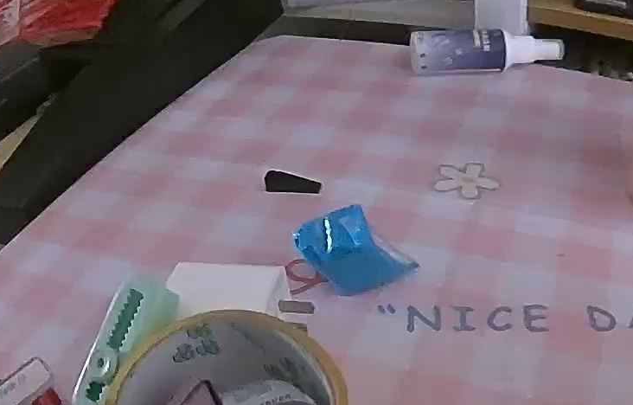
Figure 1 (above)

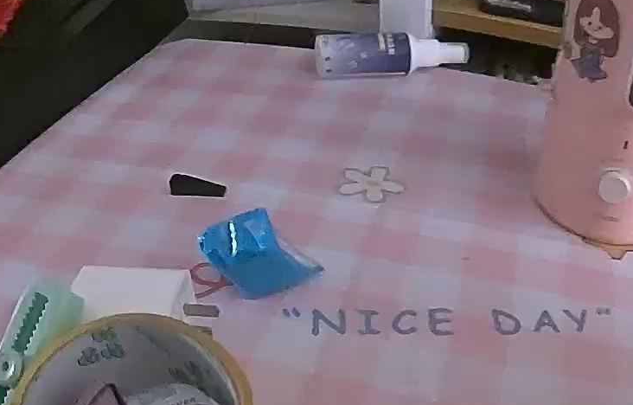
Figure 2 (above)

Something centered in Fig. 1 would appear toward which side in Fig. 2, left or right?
left
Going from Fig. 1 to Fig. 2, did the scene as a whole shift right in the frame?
no
